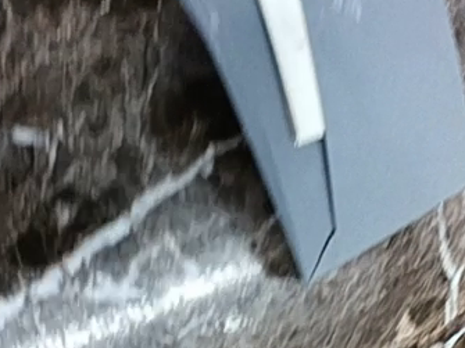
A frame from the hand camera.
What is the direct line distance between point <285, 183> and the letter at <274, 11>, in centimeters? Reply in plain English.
My estimate is 6 centimetres.
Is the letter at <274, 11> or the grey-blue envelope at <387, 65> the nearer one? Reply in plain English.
Looks like the letter.
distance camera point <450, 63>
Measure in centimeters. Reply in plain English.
Roughly 20 centimetres from the viewpoint.
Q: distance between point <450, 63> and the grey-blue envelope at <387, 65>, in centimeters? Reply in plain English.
Estimated: 4 centimetres.
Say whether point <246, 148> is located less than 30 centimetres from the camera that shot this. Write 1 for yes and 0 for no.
1
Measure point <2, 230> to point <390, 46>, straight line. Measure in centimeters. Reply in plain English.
My estimate is 16 centimetres.
